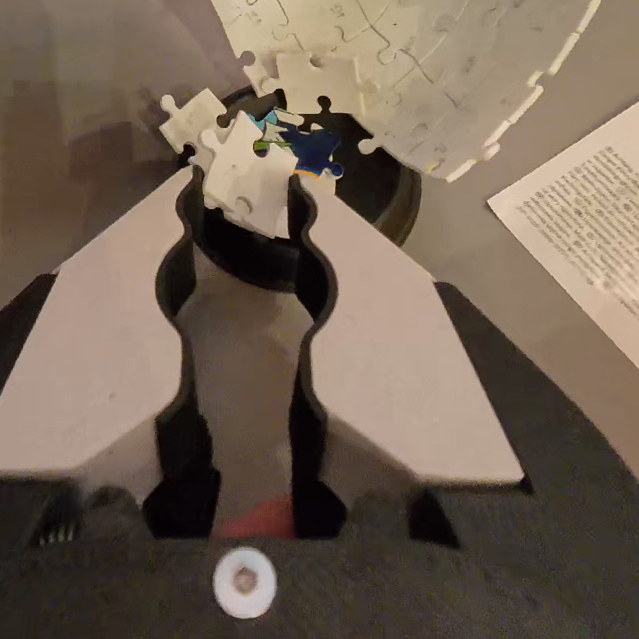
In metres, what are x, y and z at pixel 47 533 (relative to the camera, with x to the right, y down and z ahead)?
(-0.032, 0.024, 0.060)

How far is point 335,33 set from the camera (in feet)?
0.573

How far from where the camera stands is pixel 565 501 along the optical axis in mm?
71

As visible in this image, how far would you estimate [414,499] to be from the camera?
2.76 inches

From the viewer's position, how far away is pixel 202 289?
7.03 inches

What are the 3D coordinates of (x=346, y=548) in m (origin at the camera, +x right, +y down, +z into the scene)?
(0.002, 0.022, 0.058)

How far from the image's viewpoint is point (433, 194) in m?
0.197

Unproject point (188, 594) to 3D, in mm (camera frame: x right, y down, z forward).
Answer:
(-13, 25, 53)

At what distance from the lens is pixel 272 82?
17.6cm

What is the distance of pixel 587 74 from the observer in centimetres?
21.6

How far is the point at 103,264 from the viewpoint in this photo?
0.300 ft

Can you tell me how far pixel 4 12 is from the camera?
195mm
